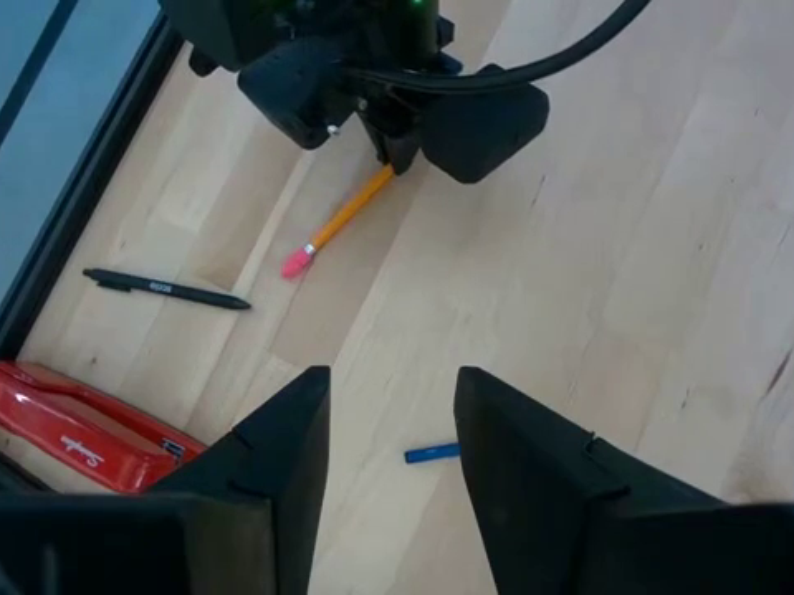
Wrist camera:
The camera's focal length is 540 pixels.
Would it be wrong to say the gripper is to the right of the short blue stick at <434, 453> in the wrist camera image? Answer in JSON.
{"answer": "yes"}
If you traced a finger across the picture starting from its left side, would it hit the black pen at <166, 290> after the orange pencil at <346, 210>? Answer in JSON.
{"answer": "no"}
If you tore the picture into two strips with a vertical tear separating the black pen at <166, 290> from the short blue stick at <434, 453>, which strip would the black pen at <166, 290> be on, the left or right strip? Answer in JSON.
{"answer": "left"}
